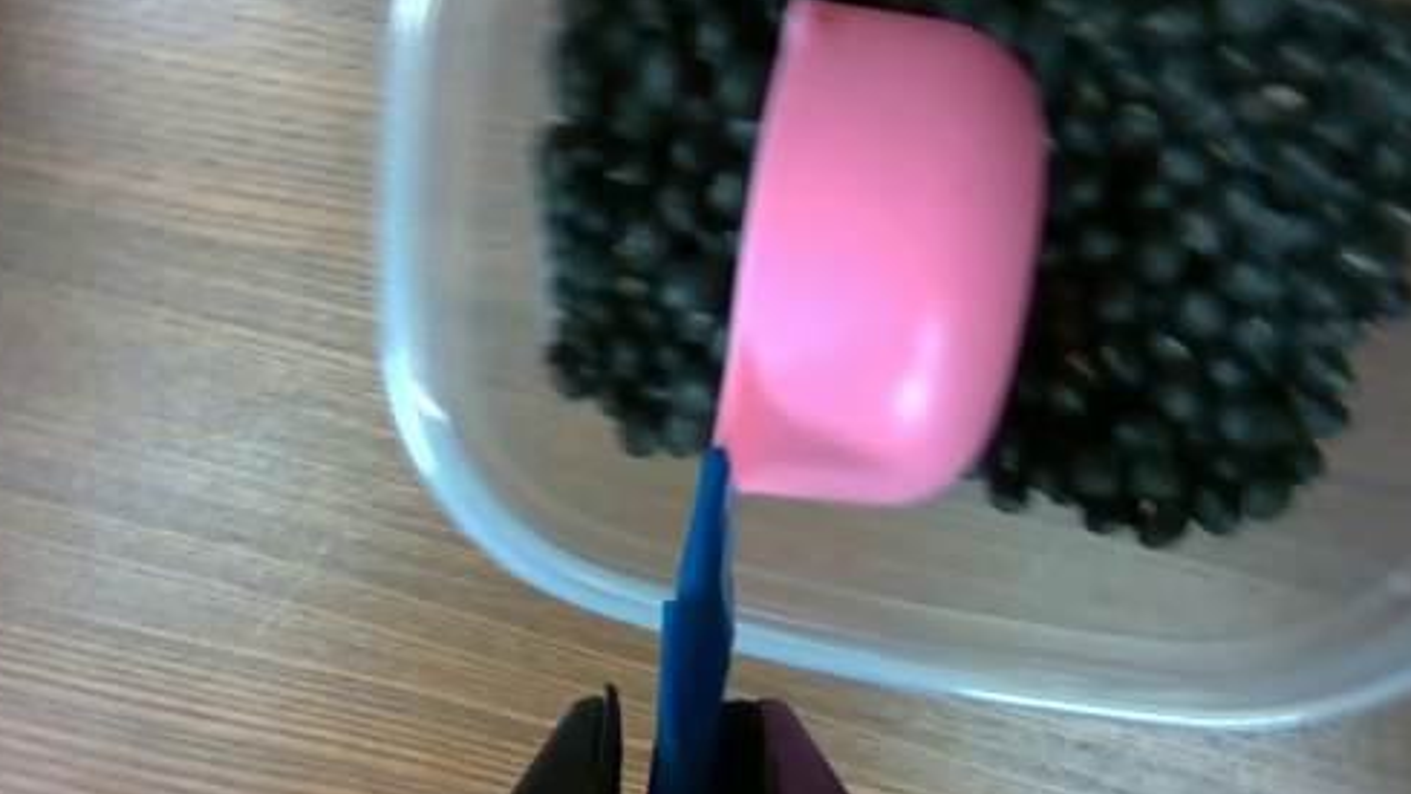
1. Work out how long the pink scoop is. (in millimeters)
73
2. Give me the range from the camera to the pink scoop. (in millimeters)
132
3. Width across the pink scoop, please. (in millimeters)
44
